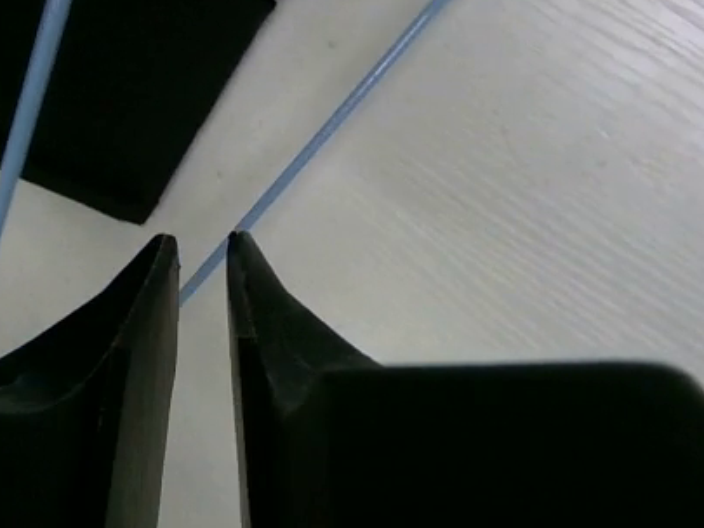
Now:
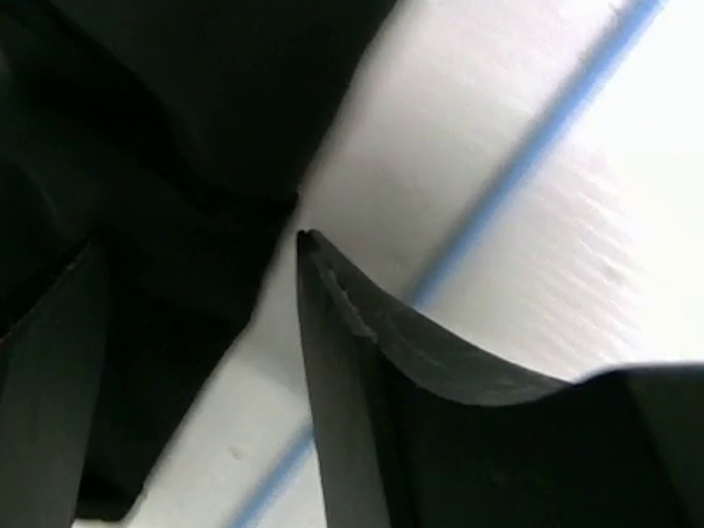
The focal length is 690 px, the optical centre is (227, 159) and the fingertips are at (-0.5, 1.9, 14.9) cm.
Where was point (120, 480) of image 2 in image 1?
[144, 189]
